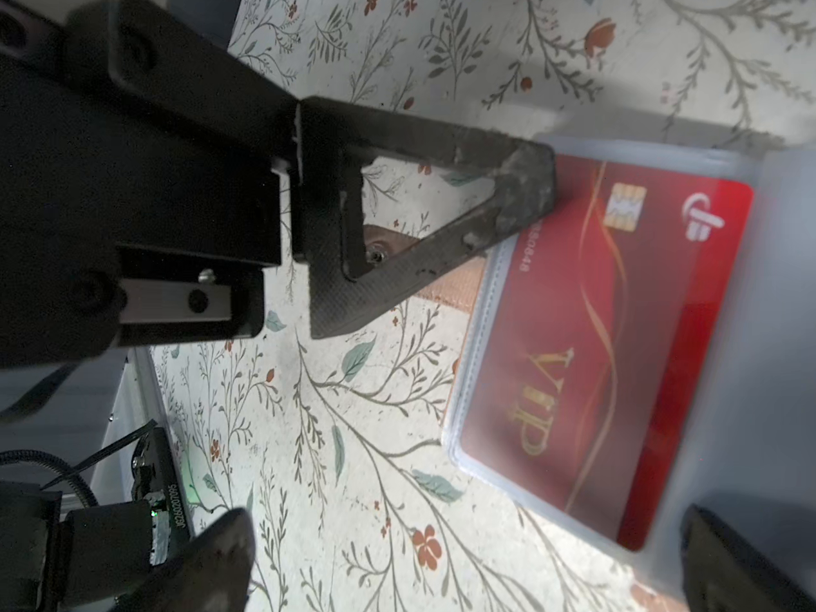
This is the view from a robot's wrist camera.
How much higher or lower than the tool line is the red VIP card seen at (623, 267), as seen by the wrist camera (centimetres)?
About 4.2 centimetres up.
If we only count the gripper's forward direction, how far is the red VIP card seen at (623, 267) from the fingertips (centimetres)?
Roughly 3.9 centimetres.
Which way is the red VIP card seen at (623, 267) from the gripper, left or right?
The red VIP card seen at (623, 267)? right.
